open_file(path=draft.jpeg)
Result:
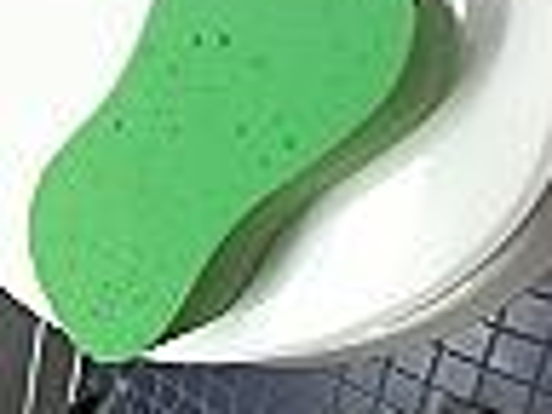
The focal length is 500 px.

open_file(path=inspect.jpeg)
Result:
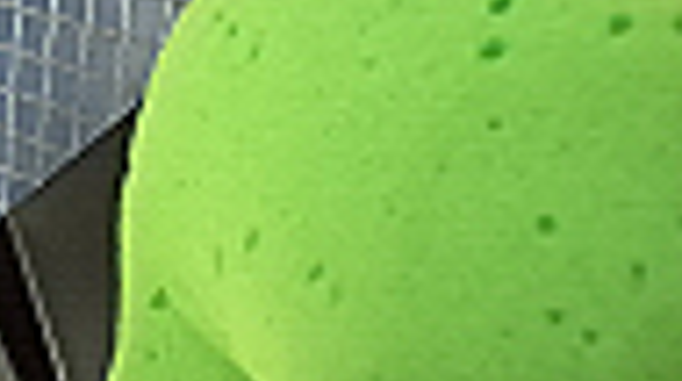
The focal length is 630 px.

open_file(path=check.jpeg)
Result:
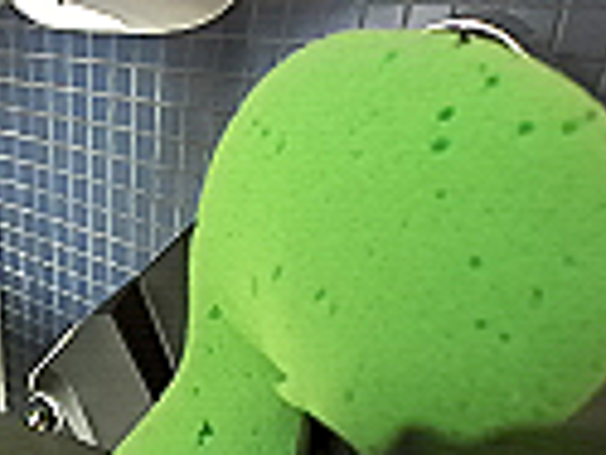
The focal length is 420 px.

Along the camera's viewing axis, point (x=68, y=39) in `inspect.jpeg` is 69.2 cm out.
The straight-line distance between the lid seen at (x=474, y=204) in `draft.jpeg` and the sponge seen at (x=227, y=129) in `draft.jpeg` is 10.1 cm.
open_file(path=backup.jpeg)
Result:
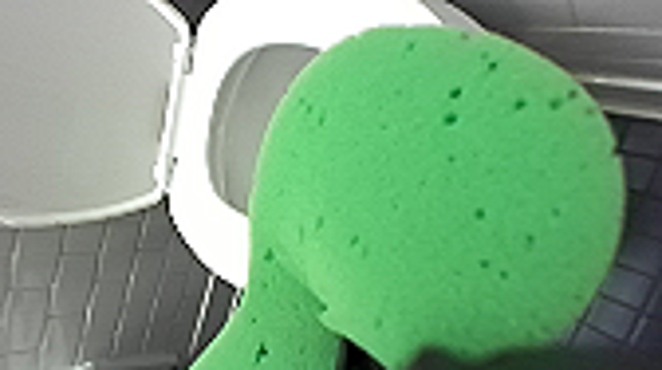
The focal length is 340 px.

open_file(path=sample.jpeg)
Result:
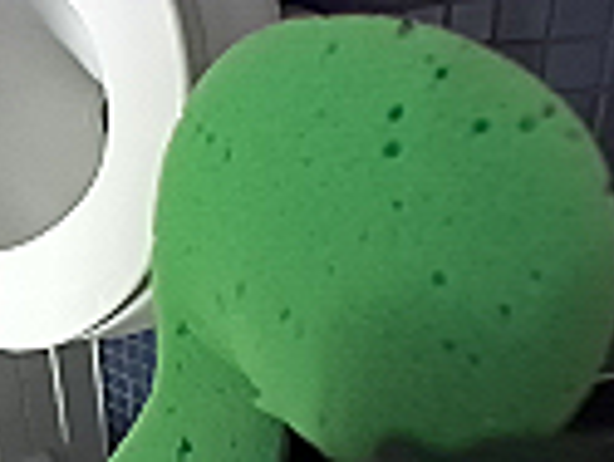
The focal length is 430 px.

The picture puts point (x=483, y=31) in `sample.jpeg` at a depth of 50.1 cm.
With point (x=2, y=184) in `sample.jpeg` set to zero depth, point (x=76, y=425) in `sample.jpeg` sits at 58.2 cm.
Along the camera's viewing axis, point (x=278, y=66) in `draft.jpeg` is 18.3 cm out.
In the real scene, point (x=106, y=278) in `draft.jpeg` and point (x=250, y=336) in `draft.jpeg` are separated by 8.2 cm, point to point.
